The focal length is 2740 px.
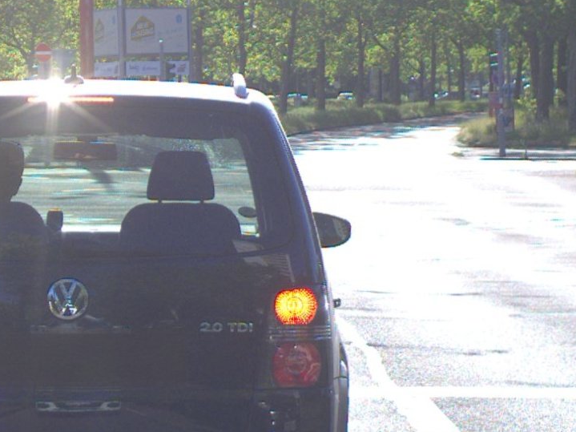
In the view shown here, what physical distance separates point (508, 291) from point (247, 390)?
647 inches

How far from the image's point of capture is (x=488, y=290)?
2461 centimetres

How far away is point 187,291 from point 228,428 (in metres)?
0.41

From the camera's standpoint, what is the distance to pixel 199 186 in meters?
8.87

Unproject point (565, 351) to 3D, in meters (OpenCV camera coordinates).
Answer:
(1.80, 0.87, 18.01)

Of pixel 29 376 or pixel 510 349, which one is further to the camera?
pixel 510 349

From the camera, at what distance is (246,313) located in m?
8.03

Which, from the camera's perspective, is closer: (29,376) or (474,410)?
(29,376)

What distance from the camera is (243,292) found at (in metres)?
8.02

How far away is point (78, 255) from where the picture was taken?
32.6 ft

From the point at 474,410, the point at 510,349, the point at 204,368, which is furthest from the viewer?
the point at 510,349

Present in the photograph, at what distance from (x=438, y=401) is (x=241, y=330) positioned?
689 centimetres

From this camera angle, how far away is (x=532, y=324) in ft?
66.6

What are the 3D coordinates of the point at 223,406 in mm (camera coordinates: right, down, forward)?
(-187, 555, 8038)

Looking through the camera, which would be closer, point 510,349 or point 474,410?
point 474,410

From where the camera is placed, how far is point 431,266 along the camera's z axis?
2886cm

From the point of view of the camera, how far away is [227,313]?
8030 mm

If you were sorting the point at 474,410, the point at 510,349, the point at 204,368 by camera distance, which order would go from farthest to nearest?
the point at 510,349, the point at 474,410, the point at 204,368

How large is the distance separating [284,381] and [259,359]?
120 mm

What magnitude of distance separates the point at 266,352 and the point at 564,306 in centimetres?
1435

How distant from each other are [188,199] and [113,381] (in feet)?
1.88

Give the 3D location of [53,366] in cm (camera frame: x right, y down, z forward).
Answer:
(-69, 44, 806)

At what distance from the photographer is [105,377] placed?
26.4 feet
